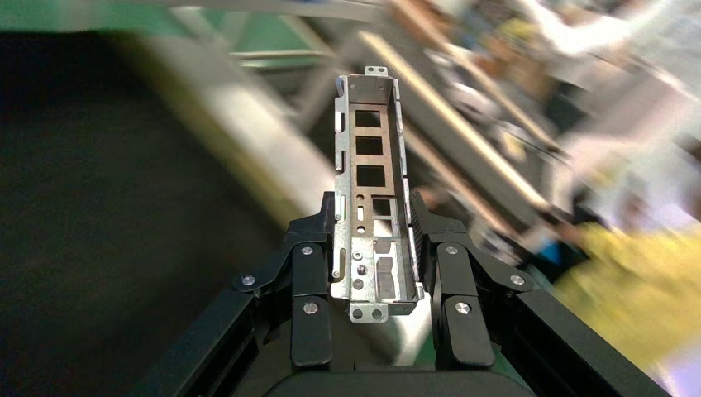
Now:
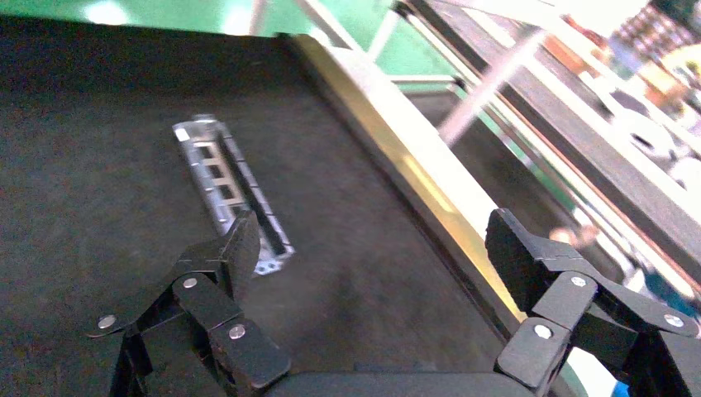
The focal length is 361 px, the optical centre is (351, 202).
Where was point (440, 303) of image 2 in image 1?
hidden
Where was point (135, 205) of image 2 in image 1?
out of view
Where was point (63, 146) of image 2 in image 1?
out of view
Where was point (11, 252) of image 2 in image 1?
out of view
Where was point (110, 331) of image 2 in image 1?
on the gripper
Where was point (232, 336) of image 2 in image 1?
on the gripper
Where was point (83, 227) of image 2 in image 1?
out of view
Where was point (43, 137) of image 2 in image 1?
out of view
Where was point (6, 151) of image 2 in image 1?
out of view
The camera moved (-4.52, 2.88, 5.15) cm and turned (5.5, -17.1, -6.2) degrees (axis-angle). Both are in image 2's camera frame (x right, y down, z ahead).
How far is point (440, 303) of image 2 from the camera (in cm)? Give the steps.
Same point in image 1: hidden, so can't triangulate
Depth by eye ≈ 31.1 cm
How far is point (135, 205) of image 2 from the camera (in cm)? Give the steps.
Same point in image 1: out of view, so can't triangulate
Depth by eye ≈ 22.8 cm
